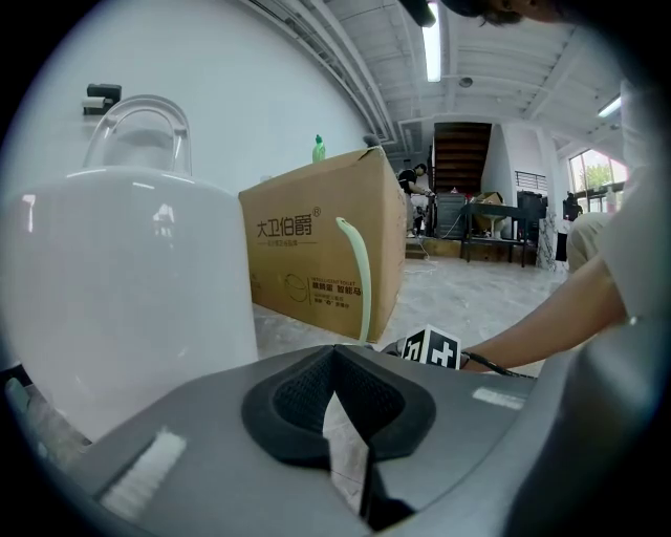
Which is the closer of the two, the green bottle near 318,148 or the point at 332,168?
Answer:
the point at 332,168
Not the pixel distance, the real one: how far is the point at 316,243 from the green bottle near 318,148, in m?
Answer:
approximately 0.474 meters
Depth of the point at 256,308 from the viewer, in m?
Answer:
approximately 0.820 meters
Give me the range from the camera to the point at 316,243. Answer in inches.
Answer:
approximately 22.2 inches
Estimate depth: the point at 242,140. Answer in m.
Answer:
approximately 0.715 meters
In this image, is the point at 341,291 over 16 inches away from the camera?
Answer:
yep
